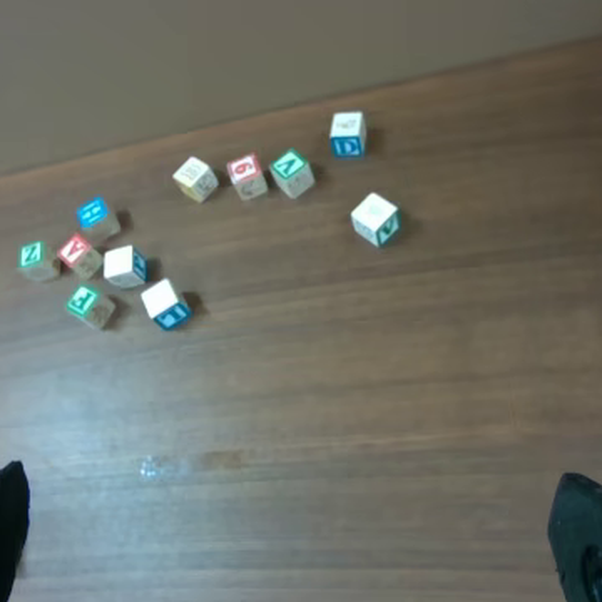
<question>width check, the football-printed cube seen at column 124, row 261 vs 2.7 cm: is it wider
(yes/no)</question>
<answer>yes</answer>
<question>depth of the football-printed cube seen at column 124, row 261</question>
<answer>51.8 cm</answer>
